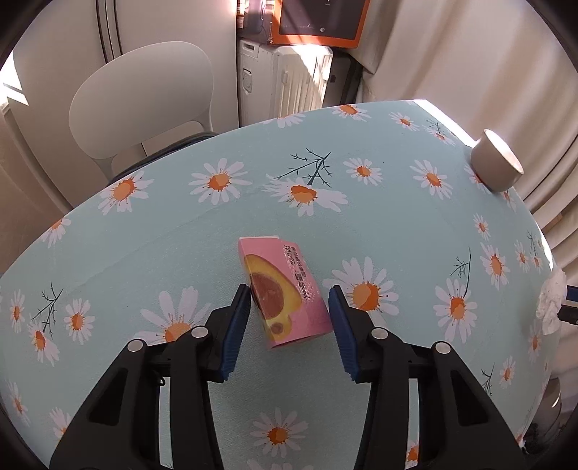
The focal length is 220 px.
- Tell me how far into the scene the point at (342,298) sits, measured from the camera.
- 4.1 in
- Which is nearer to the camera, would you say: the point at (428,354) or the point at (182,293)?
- the point at (428,354)
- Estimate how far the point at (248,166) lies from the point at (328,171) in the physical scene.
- 3.0 in
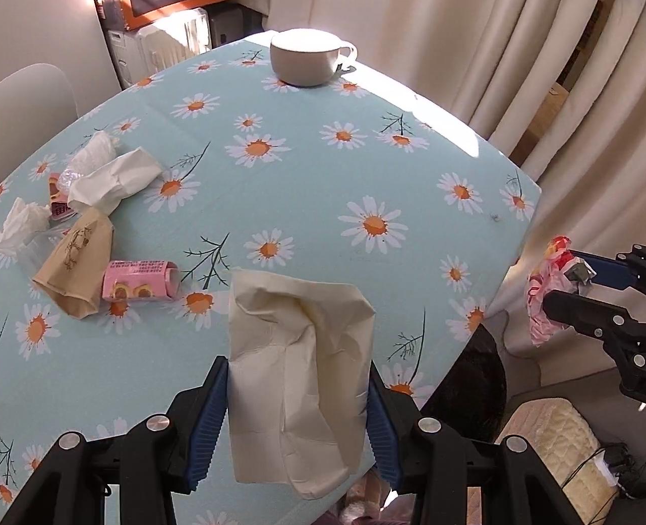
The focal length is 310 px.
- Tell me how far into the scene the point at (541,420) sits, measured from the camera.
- 24.0 in
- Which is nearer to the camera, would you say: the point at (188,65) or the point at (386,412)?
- the point at (386,412)
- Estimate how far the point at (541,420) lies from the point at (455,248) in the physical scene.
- 28.1 in
